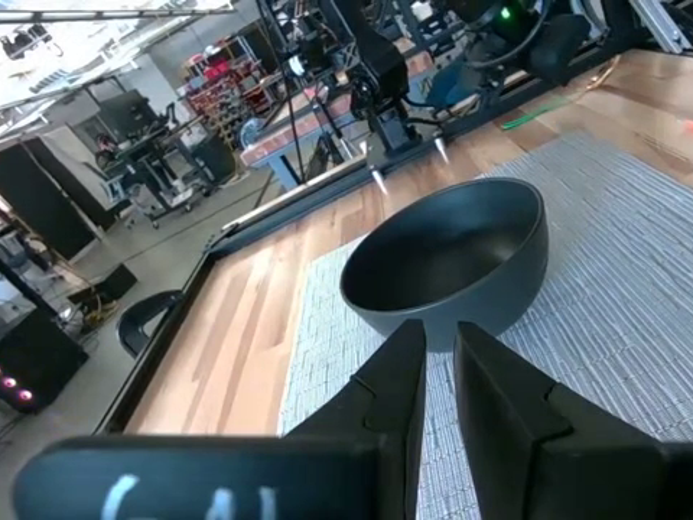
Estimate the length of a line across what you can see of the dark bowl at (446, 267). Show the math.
Physical size ≈ 13.9 cm
Edges: (348, 303), (547, 236)
Size in the image = √((547 - 348)² + (303 - 236)²) = 210 px
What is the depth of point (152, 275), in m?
3.534
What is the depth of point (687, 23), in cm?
62.3
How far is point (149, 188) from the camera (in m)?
4.382
